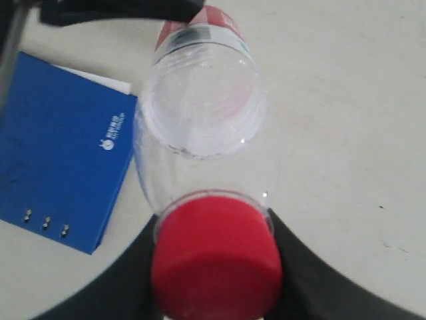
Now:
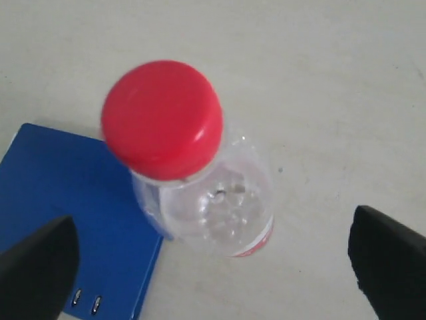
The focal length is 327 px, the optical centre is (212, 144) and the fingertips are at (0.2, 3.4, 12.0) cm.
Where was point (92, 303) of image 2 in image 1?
[61, 228]
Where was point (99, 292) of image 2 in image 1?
[66, 220]
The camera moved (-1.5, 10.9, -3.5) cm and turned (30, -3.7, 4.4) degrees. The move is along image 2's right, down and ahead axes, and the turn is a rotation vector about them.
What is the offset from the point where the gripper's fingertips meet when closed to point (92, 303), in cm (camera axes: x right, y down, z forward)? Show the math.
In image 1: (61, 228)
Lens distortion: small
Corrected for the turn = (61, 228) rotated by (-30, 3.7, -4.4) degrees = (54, 473)
Disparity in y = 473 - 303 = 170 px
Pixels from centre = 473 - 144 = 329 px
Depth = (focal length * move down - pixels from centre * move ahead) / disparity = (327 * 10.9 - 329 * (-3.5)) / 170 = (3564.3 - (-1151.5)) / 170 = 4715.8 / 170 = 27.7 cm
Right of the camera: about -10.0 cm
Down from the camera: about 13.3 cm
Offset = (right, down, depth) - fingertips = (-10.0, 13.3, 27.7) - (0.2, 3.4, 12.0) = (-10.2, 9.9, 15.7) cm
Between the fingers? no
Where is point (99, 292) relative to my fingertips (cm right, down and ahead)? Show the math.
In image 1: (66, 220)
Lens distortion: small
Corrected for the turn = (66, 220) rotated by (-30, 3.7, -4.4) degrees = (63, 459)
Disparity in y = 459 - 292 = 167 px
Pixels from centre = 459 - 144 = 315 px
Depth = (focal length * move down - pixels from centre * move ahead) / disparity = (327 * 10.9 - 315 * (-3.5)) / 167 = (3564.3 - (-1102.5)) / 167 = 4666.8 / 167 = 27.9 cm
Right of the camera: about -9.5 cm
Down from the camera: about 12.4 cm
Offset = (right, down, depth) - fingertips = (-9.5, 12.4, 27.9) - (0.2, 3.4, 12.0) = (-9.7, 9.0, 15.9) cm
Between the fingers? no
